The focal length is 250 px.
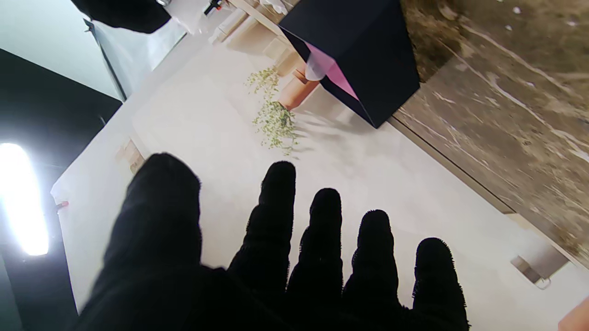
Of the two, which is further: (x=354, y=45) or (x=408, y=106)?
(x=408, y=106)

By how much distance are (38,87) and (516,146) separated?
145.73 inches

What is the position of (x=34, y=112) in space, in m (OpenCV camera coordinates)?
(-2.640, -0.569, 2.473)

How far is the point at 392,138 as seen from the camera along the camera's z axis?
58.9 cm

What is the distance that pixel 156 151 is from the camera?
0.938 m

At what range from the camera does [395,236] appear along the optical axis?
0.540m

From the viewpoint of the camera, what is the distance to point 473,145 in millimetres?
329

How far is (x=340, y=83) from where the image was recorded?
37.5cm

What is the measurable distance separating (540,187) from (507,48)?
196mm

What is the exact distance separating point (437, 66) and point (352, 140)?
0.378 meters

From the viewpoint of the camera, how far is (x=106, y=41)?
216.6cm

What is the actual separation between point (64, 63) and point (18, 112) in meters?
0.670

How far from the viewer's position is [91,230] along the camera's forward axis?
3.151 ft

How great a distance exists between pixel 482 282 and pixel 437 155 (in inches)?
9.85

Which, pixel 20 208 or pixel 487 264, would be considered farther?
pixel 20 208

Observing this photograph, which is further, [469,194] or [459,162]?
[469,194]

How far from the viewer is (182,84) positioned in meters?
0.992

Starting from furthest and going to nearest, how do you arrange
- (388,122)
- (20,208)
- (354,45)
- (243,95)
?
(20,208)
(243,95)
(388,122)
(354,45)

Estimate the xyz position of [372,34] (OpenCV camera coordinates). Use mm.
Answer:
(67, -123, 227)

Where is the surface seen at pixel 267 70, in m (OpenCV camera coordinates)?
(-0.098, -0.317, 0.802)

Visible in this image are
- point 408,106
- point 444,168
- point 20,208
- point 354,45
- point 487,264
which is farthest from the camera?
point 20,208

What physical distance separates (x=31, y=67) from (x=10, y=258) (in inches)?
72.56

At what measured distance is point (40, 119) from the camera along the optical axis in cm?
250.8
